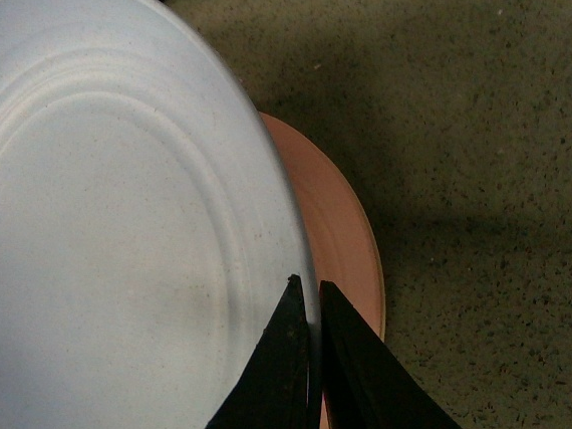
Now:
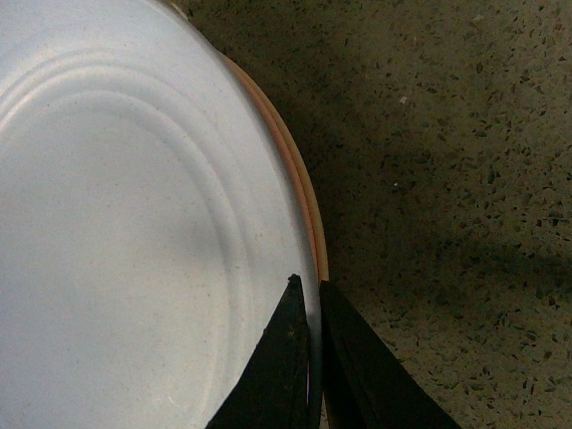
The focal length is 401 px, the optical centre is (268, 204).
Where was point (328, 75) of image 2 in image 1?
[387, 171]
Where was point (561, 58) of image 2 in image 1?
[556, 189]
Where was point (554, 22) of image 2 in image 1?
[552, 164]
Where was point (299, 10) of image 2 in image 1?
[369, 120]
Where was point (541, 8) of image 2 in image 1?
[544, 153]
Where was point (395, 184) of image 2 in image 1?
[432, 259]
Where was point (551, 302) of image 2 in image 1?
[540, 360]
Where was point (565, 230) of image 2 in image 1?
[553, 309]
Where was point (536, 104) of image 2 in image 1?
[537, 218]
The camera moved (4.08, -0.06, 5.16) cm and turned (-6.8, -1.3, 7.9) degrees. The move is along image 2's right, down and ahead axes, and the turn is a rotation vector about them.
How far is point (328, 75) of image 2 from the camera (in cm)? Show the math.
Match in image 1: (387, 171)
Lens distortion: small
Corrected for the turn = (387, 171) rotated by (6.8, 1.3, -7.9) degrees = (390, 105)
Parallax in x = 390 - 328 = 62 px
Pixels from centre = 390 - 268 = 122 px
Depth = (focal length * move right - pixels from centre * move ahead) / parallax = (401 * 4.08 - 122 * 5.16) / 62 = (1636.08 - 629.52) / 62 = 1006.56 / 62 = 16.2 cm
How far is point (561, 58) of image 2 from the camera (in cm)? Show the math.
Match in image 1: (556, 189)
Lens distortion: small
Corrected for the turn = (556, 189) rotated by (6.8, 1.3, -7.9) degrees = (567, 99)
Parallax in y = 99 - 58 = 41 px
Pixels from centre = 99 - 204 = -105 px
Depth = (focal length * move down - pixels from centre * move ahead) / parallax = (401 * (-0.06) - (-105) * 5.16) / 41 = (-24.06 - (-541.8)) / 41 = 517.74 / 41 = 12.6 cm
